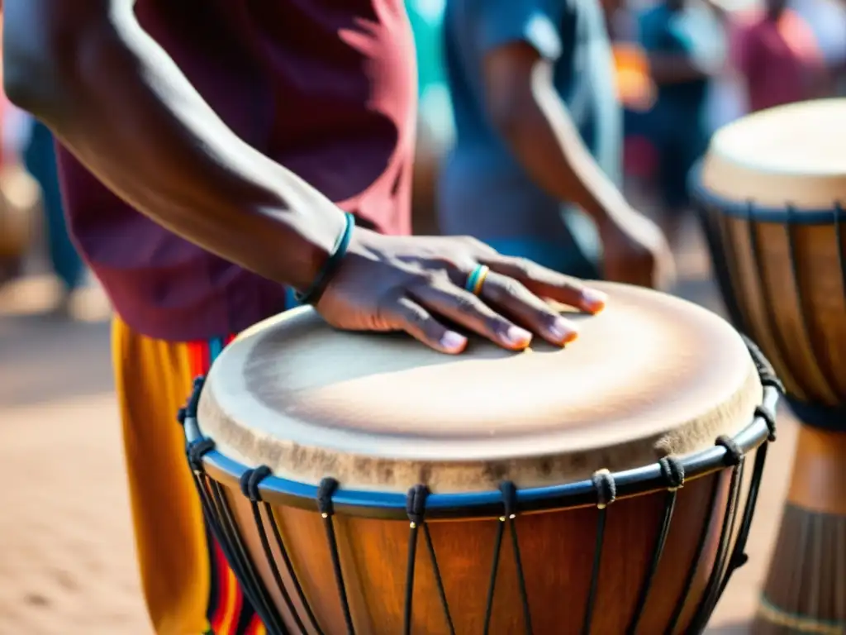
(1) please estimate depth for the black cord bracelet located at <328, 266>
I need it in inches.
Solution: Around 44.6 inches
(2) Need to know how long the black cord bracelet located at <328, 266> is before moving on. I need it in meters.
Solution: Around 0.065 meters
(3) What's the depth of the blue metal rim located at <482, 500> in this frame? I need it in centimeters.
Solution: Around 100.7 centimeters
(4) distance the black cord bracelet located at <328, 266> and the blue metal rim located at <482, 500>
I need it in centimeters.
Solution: Around 21.5 centimeters
